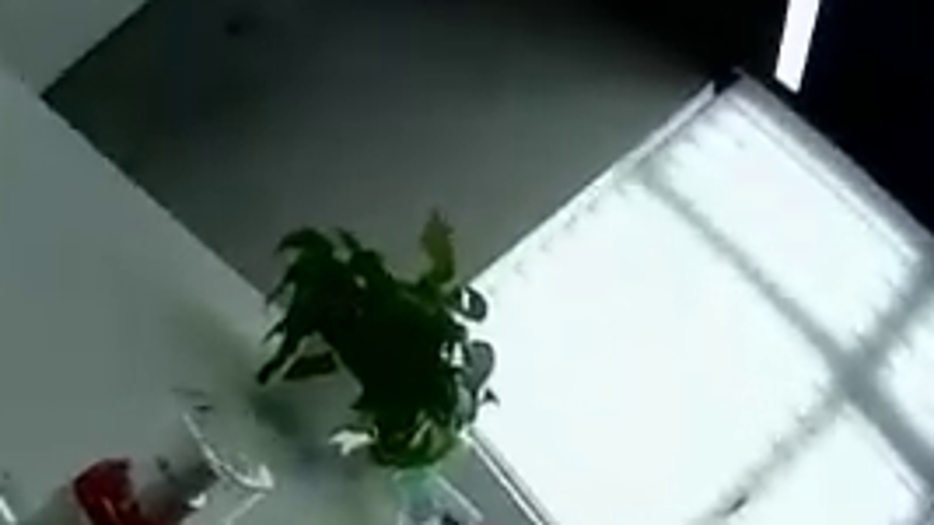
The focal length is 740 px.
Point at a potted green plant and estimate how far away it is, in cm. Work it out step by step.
Pixel: (393, 330)
Opposite edges: (362, 244), (387, 466)
Apparent size = √((387 − 362)² + (466 − 244)²) = 223 px
Physical size ≈ 32.6 cm
Depth = focal length × physical size ÷ apparent size = 740 × 32.6 ÷ 223 = 108.2 cm
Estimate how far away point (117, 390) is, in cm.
59.1
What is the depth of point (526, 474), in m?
2.441
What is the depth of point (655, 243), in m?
2.627
